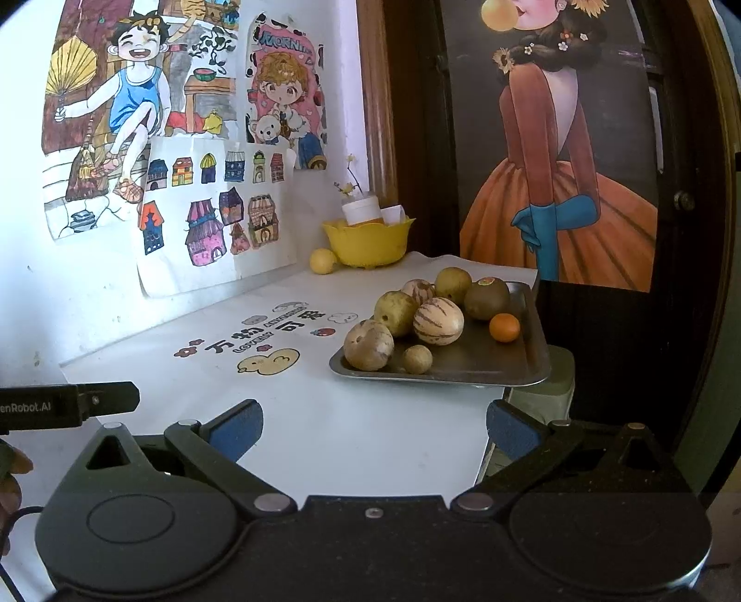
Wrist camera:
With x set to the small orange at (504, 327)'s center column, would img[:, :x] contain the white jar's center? yes
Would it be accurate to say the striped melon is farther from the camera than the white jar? no
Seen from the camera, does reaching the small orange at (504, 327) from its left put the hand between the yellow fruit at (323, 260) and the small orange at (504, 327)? yes
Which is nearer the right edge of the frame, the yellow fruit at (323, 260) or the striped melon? the striped melon
